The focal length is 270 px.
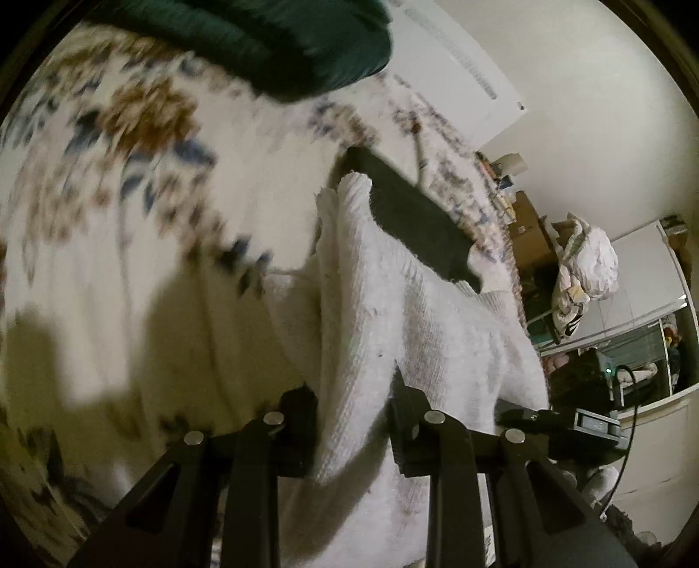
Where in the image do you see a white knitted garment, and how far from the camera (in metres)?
[393,314], 0.119 metres

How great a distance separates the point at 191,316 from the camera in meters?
0.187

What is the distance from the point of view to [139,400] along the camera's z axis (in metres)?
0.138

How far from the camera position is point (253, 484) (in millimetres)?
51

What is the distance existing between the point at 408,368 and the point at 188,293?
0.178 meters

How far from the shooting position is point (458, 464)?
0.056 m

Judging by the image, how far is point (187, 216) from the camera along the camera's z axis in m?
0.205

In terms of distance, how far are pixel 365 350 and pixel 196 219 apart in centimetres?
20.6

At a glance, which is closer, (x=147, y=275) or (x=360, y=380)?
(x=360, y=380)

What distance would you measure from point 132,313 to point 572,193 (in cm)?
245.4

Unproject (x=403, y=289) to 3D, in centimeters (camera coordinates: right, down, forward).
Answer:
(2.6, -0.4, 13.2)

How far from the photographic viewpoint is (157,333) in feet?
0.539

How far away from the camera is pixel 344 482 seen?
82 mm

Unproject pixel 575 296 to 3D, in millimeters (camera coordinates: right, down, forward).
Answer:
(1425, -4, 1266)

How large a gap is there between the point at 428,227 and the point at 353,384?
14.17 inches

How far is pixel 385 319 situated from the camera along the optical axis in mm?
113

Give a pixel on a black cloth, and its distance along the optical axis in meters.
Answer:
[415,219], 0.383 meters

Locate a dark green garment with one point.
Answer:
(271, 39)

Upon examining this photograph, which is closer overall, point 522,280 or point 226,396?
point 226,396

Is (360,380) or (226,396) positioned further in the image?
(226,396)

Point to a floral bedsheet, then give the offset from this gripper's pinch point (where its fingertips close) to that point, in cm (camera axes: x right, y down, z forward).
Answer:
(130, 196), offset (-19.8, -12.5, 3.7)
